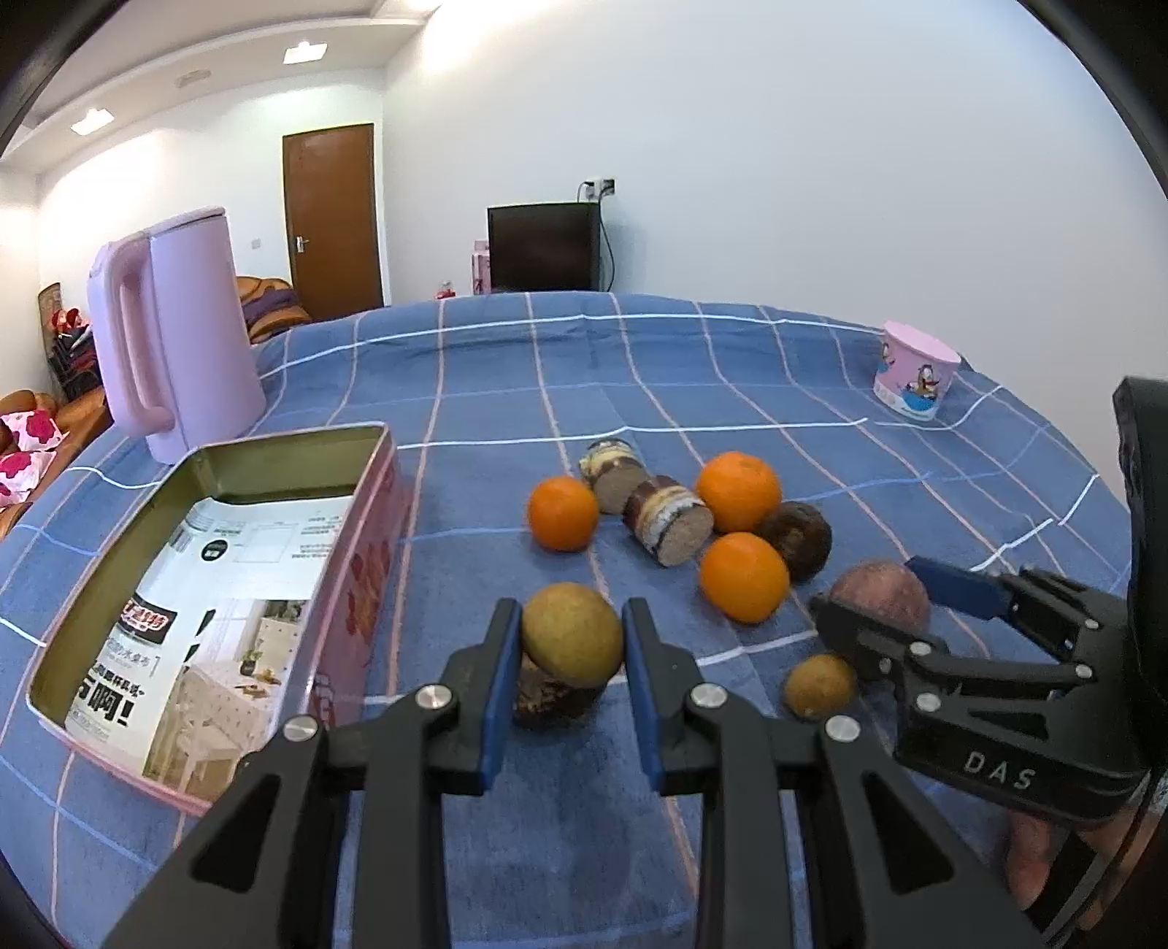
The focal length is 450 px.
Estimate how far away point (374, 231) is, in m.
3.411
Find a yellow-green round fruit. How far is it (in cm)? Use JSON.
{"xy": [574, 637], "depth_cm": 10.2}
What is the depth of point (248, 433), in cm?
32.1
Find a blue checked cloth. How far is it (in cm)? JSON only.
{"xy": [493, 393], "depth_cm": 36.4}
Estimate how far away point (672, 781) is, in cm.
6.5
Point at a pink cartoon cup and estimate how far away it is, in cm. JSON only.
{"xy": [918, 367], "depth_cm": 34.7}
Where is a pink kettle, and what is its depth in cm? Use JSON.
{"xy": [196, 390], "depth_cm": 27.1}
